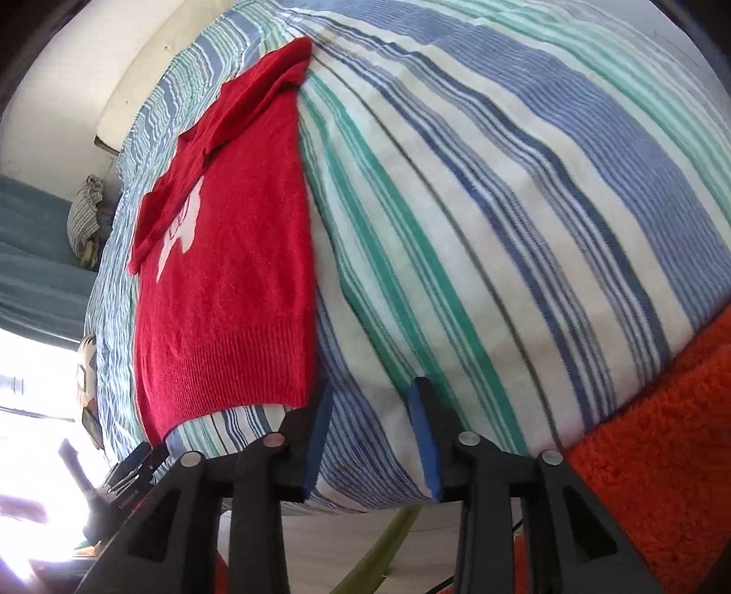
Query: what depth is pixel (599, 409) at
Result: Its depth is about 7.5 cm.
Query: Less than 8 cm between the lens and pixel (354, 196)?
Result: No
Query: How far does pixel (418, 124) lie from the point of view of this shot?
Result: Looks like 13.0 cm.
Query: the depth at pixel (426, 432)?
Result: It's 8.5 cm away.
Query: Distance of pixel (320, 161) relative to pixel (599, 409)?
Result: roughly 19.9 cm
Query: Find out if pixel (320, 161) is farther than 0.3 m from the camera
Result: No
